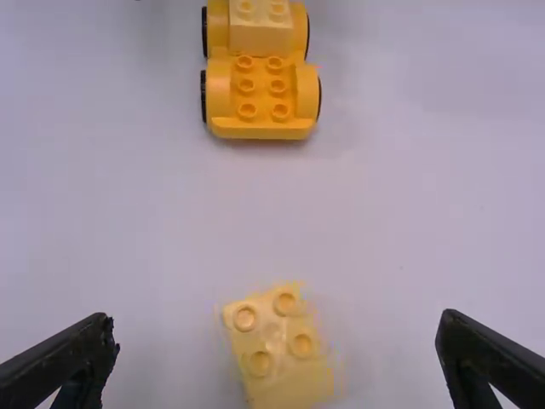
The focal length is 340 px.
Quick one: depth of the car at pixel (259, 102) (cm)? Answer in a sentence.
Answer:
Along the camera's viewing axis, the car at pixel (259, 102) is 16.8 cm out.
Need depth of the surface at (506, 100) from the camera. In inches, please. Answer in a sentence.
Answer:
The range from the camera to the surface at (506, 100) is 8.7 in.
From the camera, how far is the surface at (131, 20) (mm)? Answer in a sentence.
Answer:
The distance between the lens and the surface at (131, 20) is 209 mm.
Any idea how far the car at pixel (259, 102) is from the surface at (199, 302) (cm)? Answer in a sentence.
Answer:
The actual distance between the car at pixel (259, 102) and the surface at (199, 302) is close to 10.0 cm.
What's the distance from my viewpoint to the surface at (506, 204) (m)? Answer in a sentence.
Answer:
From the viewpoint of this photo, the surface at (506, 204) is 0.187 m away.
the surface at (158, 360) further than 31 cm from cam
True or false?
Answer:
false
